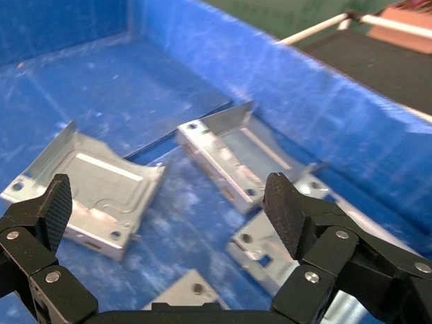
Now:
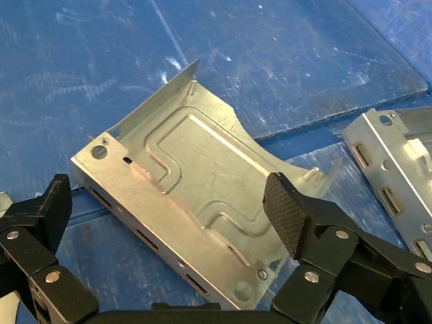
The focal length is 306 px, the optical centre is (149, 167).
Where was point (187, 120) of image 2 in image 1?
[76, 158]
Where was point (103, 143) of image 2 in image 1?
[20, 181]
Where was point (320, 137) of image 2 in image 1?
[166, 146]
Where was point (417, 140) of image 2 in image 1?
[210, 132]
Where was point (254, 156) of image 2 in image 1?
[124, 167]
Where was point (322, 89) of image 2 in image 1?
[163, 117]
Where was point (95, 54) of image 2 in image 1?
[7, 132]
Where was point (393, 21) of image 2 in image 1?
[201, 67]
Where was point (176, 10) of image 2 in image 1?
[59, 92]
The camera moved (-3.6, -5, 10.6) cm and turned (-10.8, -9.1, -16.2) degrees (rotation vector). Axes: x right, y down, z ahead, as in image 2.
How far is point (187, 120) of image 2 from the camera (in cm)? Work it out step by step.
Same point in image 1: (76, 158)
Lens distortion: small
Without the rotation = (76, 158) rotated by (10.8, 9.1, 16.2) degrees = (138, 87)
Disparity in x = 138 − 187 = -49 px
Pixels from centre = 138 − 149 = -11 px
Depth = (focal length × move right − pixels from centre × move ahead) / disparity = (306 × (-3.6) − (-11) × 10.6) / (-49) = (-1101.6 − (-116.6)) / (-49) = -985 / (-49) = 20.1 cm
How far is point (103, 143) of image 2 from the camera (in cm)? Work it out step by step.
Same point in image 1: (20, 181)
Lens distortion: small
Without the rotation = (20, 181) rotated by (10.8, 9.1, 16.2) degrees = (81, 96)
Disparity in y = 96 − 143 = -47 px
Pixels from centre = 96 − 167 = -71 px
Depth = (focal length × move down − pixels from centre × move ahead) / disparity = (306 × (-5) − (-71) × 10.6) / (-47) = (-1530 − (-752.6)) / (-47) = -777.4 / (-47) = 16.5 cm
